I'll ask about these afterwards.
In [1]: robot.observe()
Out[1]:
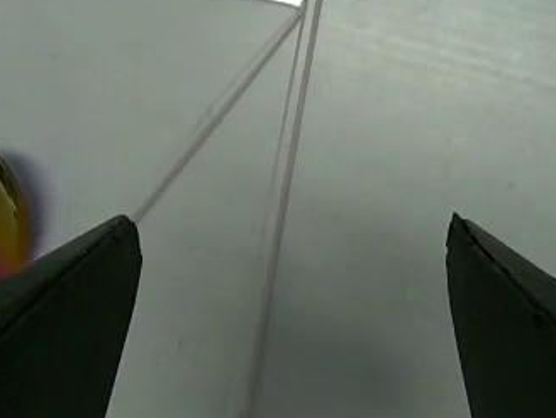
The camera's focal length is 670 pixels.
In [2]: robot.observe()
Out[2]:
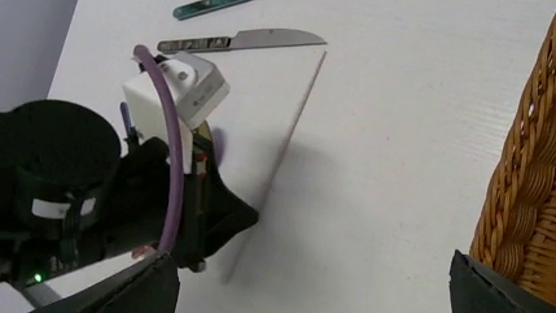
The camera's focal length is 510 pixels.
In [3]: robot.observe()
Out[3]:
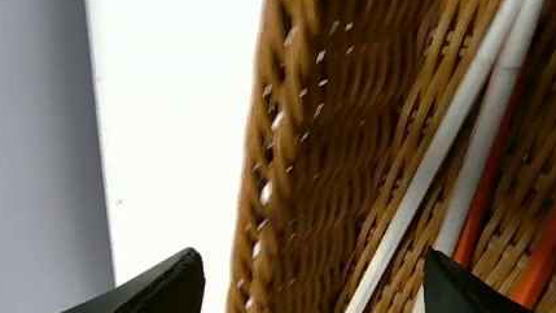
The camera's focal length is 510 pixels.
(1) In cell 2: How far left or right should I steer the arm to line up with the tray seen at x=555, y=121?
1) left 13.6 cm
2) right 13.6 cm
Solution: 2)
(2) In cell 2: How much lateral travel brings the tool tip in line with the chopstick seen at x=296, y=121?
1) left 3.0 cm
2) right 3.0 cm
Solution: 1)
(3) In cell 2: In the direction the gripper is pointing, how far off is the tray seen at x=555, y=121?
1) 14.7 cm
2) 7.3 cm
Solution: 1)
